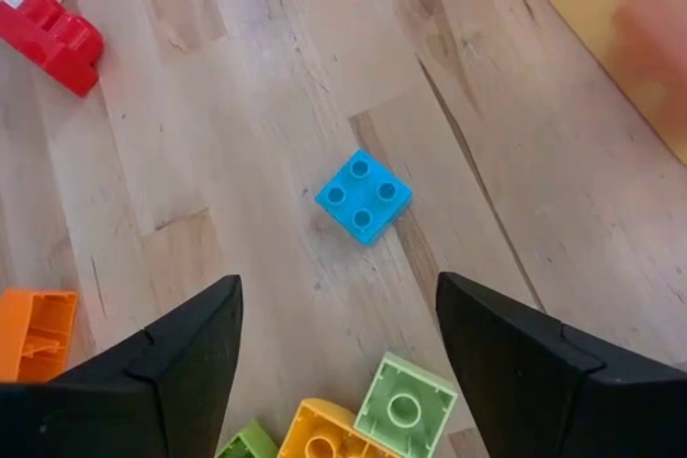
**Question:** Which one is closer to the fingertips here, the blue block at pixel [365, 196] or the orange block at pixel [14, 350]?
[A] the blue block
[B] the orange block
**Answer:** [A]

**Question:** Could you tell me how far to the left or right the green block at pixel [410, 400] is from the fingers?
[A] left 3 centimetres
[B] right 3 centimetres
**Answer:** [B]

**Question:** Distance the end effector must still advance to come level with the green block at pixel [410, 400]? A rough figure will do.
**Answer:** 4 centimetres

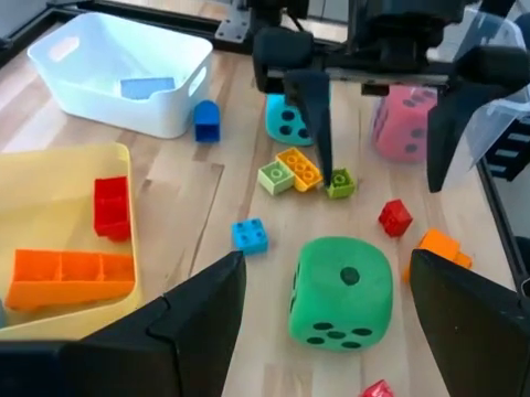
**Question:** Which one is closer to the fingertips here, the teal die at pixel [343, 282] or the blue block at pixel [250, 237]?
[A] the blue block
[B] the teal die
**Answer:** [B]

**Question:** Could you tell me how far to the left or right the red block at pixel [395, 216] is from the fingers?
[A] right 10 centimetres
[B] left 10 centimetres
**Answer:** [A]

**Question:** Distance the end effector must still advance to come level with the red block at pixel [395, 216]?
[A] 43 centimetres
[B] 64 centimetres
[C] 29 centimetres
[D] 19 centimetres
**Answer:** [C]

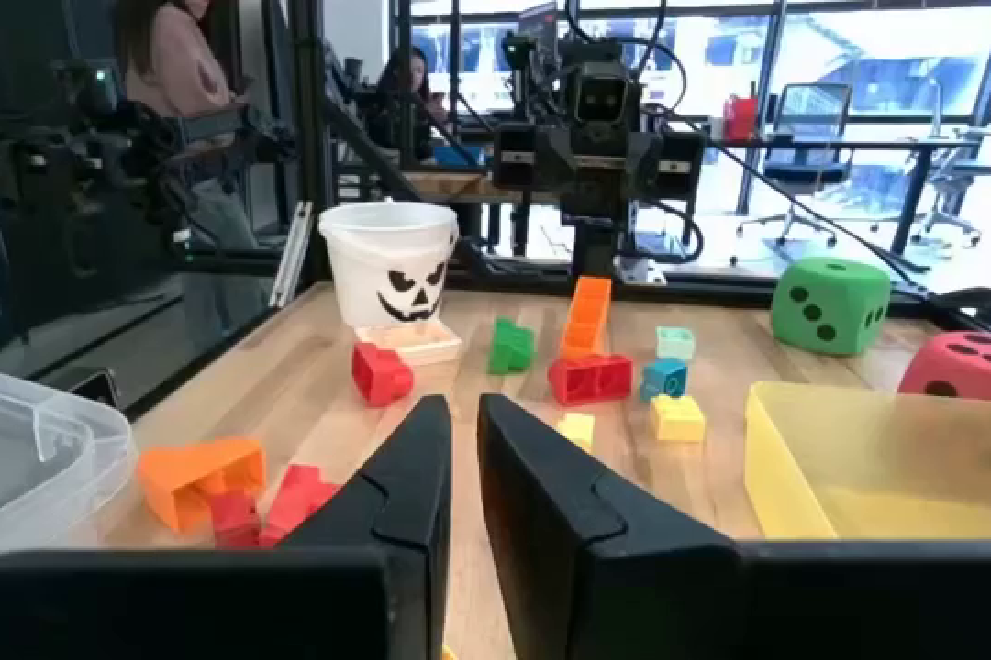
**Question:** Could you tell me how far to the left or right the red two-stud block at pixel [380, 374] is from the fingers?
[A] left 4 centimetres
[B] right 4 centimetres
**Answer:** [A]

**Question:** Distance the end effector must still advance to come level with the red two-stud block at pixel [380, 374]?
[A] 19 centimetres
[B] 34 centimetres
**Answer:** [B]

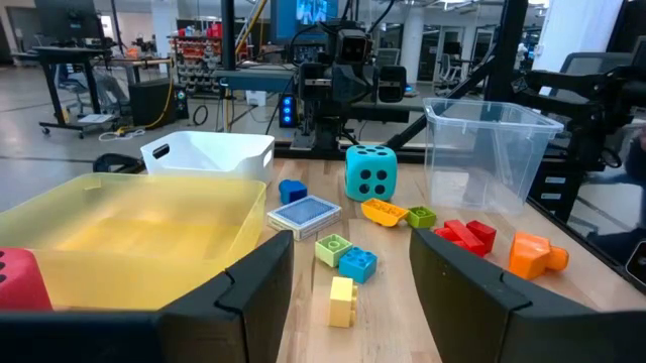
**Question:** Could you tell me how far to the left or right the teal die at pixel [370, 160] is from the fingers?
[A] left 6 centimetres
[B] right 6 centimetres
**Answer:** [B]

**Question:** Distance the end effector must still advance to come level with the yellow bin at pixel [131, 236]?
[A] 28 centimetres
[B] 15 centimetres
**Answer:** [A]

